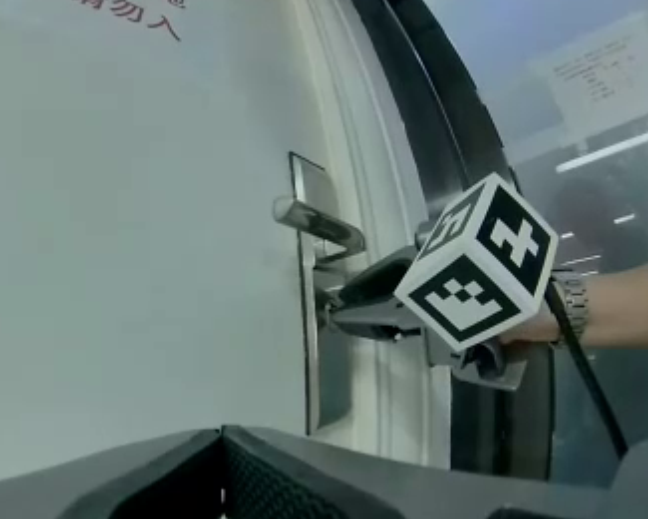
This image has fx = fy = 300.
1. depth from camera for the handle at pixel <318, 222>
[A] 178 millimeters [B] 268 millimeters [C] 404 millimeters
B
2. Is point <102, 344> nearer to the camera than point <367, 244>, or the other way round?
[A] point <102, 344> [B] point <367, 244>
A
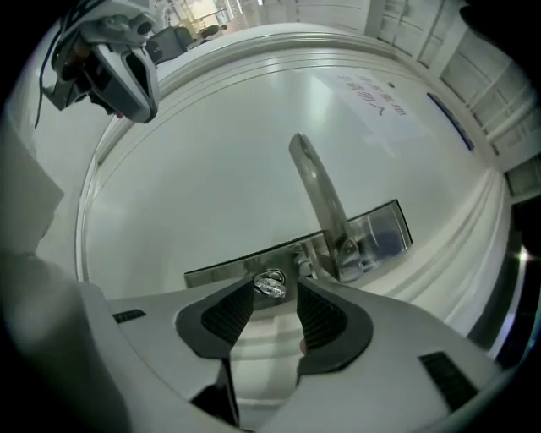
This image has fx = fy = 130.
3. depth from camera for the steel lock plate at pixel <246, 265>
[A] 149 millimeters [B] 80 millimeters
A
4. Is point <372, 216> nearer to the camera than the lever handle at pixel <320, 190>, or the other way round?
[A] point <372, 216> [B] the lever handle at pixel <320, 190>
B
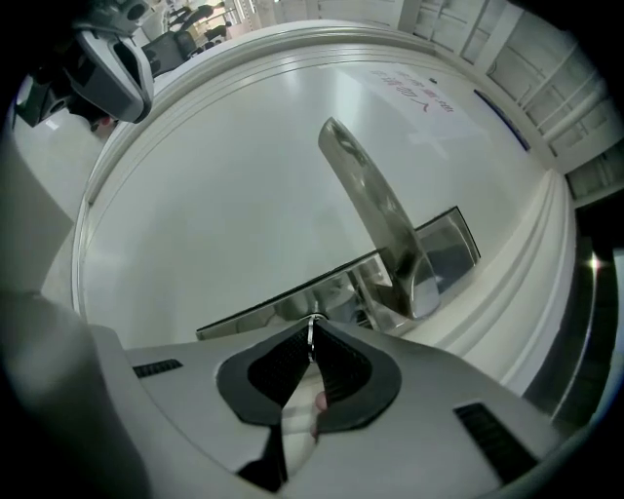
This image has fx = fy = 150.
5. depth from camera for the lock plate at pixel <283, 311>
[A] 257 millimeters [B] 122 millimeters
B
6. Is the handle at pixel <379, 215> nearer to the camera than point <186, 187>, or the other way round?
[A] point <186, 187> [B] the handle at pixel <379, 215>
B
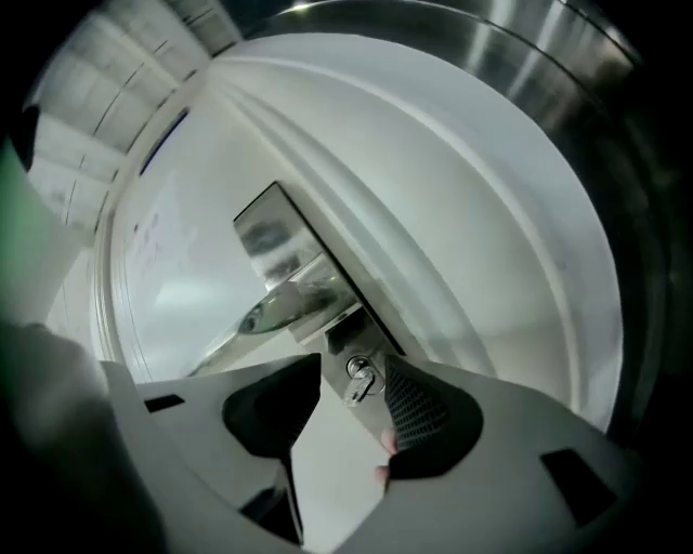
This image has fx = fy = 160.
7. depth from camera for the lever handle at pixel <284, 306>
[A] 53 millimeters [B] 79 millimeters
B
